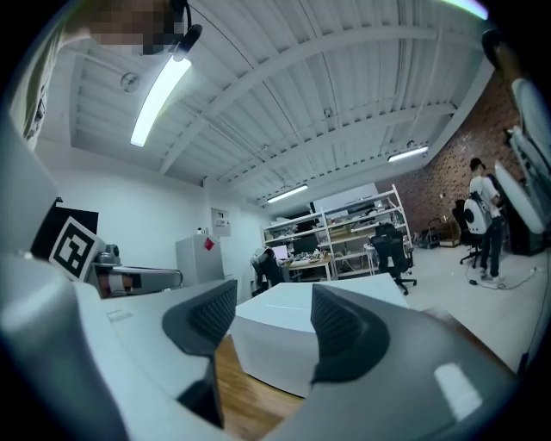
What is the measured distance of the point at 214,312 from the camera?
67 mm

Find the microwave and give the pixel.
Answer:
[285, 335]

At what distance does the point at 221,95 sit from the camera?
1458 millimetres

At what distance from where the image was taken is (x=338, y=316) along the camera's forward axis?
0.06m

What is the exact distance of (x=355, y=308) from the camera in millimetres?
53

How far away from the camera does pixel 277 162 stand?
3209 millimetres

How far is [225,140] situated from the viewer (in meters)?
2.45

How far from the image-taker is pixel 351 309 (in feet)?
0.17

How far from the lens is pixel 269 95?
5.837ft
